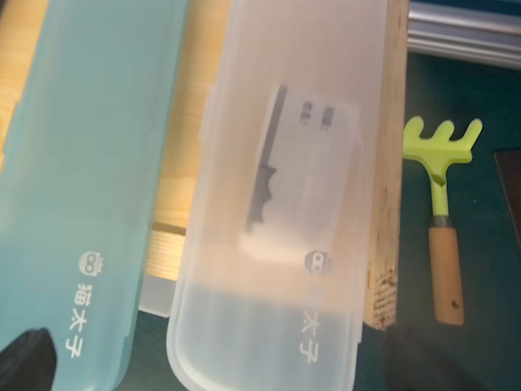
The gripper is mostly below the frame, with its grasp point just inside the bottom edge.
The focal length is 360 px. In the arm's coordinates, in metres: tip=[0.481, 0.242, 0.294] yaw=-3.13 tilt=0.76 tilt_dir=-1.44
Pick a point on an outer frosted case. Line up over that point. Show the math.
Outer frosted case: at (266, 322)
Where the gripper would land: (225, 326)
Gap right in the image ≈ 0.016 m
Gap up in the image ≈ 0.002 m
Image right, in the arm's axes = (cos(yaw), sin(yaw)) = (cos(-3.13), sin(-3.13)) = (-1.000, -0.012)
Image up, in the arm's axes = (-sin(yaw), cos(yaw)) = (0.012, -1.000)
Move = gap right × image right + gap up × image up = 0.016 × (-1.000, -0.012) + 0.002 × (0.012, -1.000) = (-0.016, -0.002) m
Goal = tip + move = (0.481, 0.242) + (-0.016, -0.002) = (0.465, 0.240) m
Distance to move = √((-0.016)² + (-0.002)²) = 0.016 m
Lined up before moving (within 0.02 m)? 0.016 < 0.02, so yes
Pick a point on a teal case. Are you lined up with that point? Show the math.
Teal case: at (58, 269)
Where the gripper would land: (225, 326)
Gap right in the image ≈ -0.075 m
Gap up in the image ≈ 0.020 m
Image right, in the arm's axes = (cos(yaw), sin(yaw)) = (cos(-3.13), sin(-3.13)) = (-1.000, -0.012)
Image up, in the arm's axes = (-sin(yaw), cos(yaw)) = (0.012, -1.000)
Move = gap right × image right + gap up × image up = -0.075 × (-1.000, -0.012) + 0.020 × (0.012, -1.000) = (0.075, -0.019) m
Goal = tip + move = (0.481, 0.242) + (0.075, -0.019) = (0.556, 0.223) m
Distance to move = √(0.075² + (-0.019)²) = 0.077 m
Lined up (within 0.02 m)? 0.077 ≥ 0.02, so no
